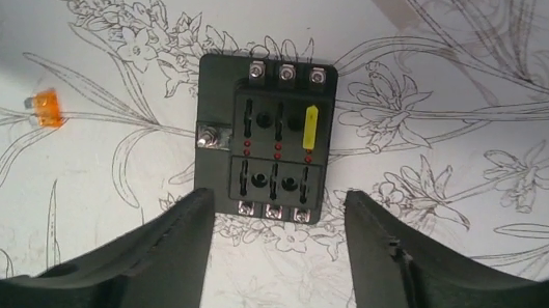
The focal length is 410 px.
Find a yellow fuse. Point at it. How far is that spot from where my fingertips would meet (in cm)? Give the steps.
Where the fingertips would meet: at (270, 199), depth ~ 14.9 cm
Yellow fuse: at (310, 113), depth ~ 18.4 cm
Forward = object depth - fingertip depth = 18.4 - 14.9 = 3.5 cm
Right of the fingertips ~ 1.7 cm
Down from the fingertips ~ -3.4 cm
Straight-line distance = sqrt(forward**2 + right**2 + down**2) = sqrt(3.5**2 + 1.7**2 + (-3.4)**2) = 5.2 cm
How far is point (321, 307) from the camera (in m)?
0.240
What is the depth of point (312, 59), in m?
0.207
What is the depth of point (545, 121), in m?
0.203
